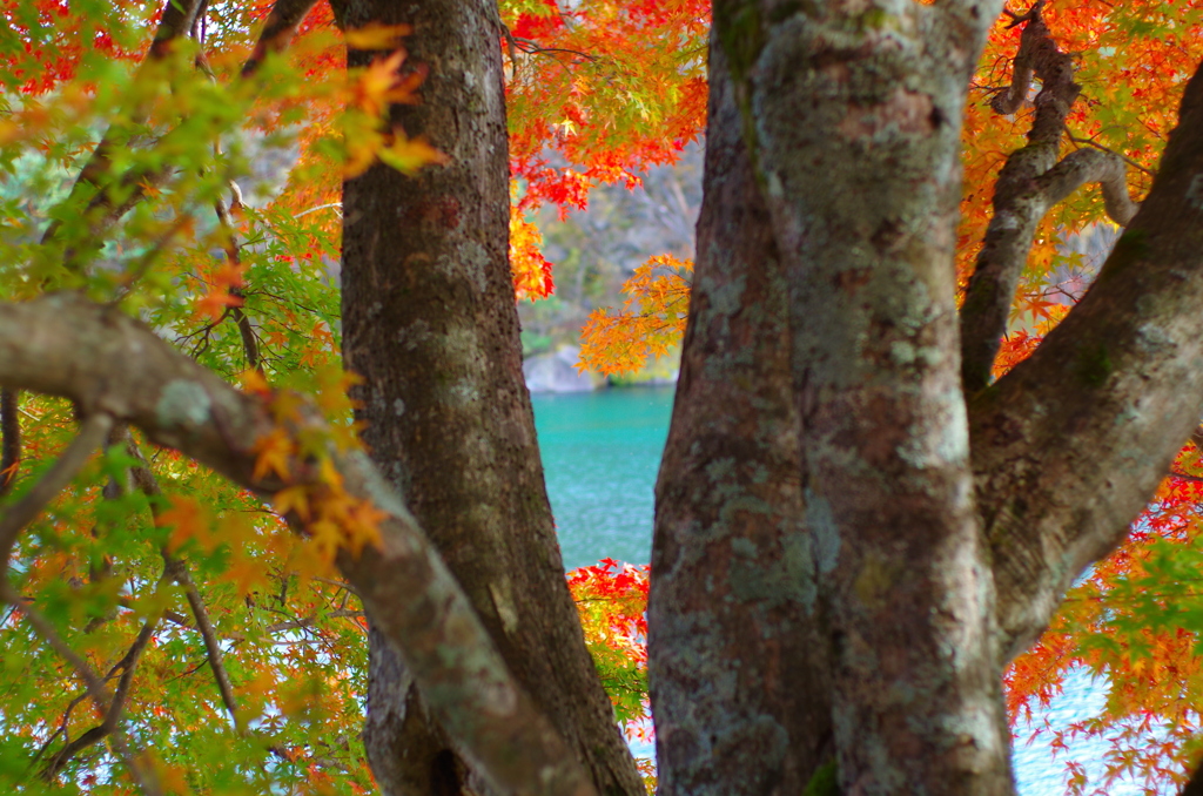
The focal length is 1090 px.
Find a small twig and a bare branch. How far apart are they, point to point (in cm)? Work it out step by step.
Small twig: at (206, 633), depth ≈ 284.2 cm
Bare branch: at (237, 291), depth ≈ 299.5 cm
Difference across the image ≈ 90.6 cm
Depth difference = 299.5 - 284.2 = 15.3 cm
Total distance = sqrt(difference across the image^2 + depth difference^2) = sqrt(90.6^2 + 15.3^2) = 91.9 cm
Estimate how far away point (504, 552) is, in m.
2.474
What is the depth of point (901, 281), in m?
2.238
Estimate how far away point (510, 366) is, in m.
2.548
